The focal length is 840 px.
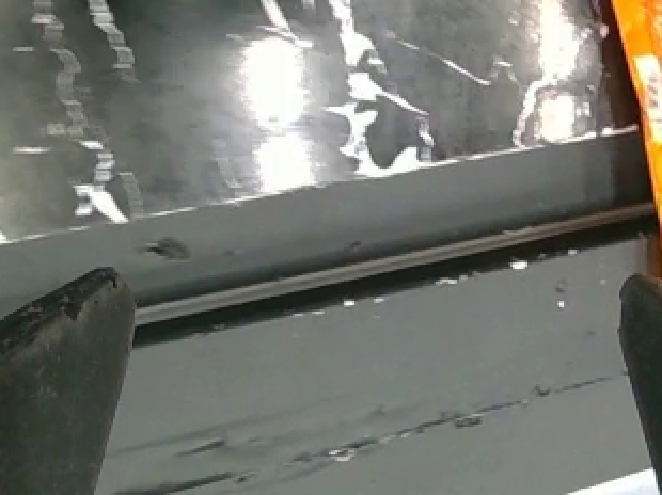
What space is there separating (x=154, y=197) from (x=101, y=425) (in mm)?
121

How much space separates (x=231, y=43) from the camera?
23.3 cm

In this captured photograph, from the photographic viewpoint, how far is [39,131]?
0.761 feet

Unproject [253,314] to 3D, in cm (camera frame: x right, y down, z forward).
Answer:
(-2.5, 2.2, 28.0)

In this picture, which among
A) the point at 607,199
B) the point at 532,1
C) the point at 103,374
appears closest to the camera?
the point at 103,374

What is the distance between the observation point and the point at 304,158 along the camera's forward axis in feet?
0.836

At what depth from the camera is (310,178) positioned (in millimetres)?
258

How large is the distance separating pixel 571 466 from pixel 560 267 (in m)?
0.095

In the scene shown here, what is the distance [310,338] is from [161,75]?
0.103 meters

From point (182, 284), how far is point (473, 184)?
10.3cm

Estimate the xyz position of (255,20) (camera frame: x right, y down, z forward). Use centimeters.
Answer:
(-2.1, -6.4, 23.1)

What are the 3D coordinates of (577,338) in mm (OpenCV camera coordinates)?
(94, 34, 315)

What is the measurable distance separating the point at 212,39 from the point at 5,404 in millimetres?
150

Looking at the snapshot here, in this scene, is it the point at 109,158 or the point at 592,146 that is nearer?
the point at 109,158

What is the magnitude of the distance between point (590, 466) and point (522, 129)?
160mm

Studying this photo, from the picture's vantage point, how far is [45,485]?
0.115m

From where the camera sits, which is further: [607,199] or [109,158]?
[607,199]

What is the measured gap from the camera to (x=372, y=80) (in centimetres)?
24.8

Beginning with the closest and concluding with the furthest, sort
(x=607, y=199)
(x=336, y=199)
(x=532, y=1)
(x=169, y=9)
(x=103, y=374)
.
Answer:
(x=103, y=374) → (x=169, y=9) → (x=532, y=1) → (x=336, y=199) → (x=607, y=199)

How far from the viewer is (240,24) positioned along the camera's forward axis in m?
0.231

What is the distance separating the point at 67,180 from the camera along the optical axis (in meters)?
0.240

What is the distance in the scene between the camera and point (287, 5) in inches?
9.10
